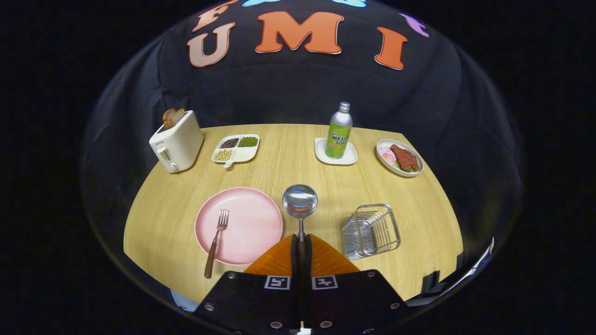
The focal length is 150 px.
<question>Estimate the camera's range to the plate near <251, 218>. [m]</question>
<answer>Approximately 0.303 meters</answer>
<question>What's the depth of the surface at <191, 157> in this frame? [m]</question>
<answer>Approximately 0.399 meters</answer>
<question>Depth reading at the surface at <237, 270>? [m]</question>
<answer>Approximately 0.218 meters</answer>
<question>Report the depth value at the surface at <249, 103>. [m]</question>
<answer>Approximately 0.619 meters</answer>
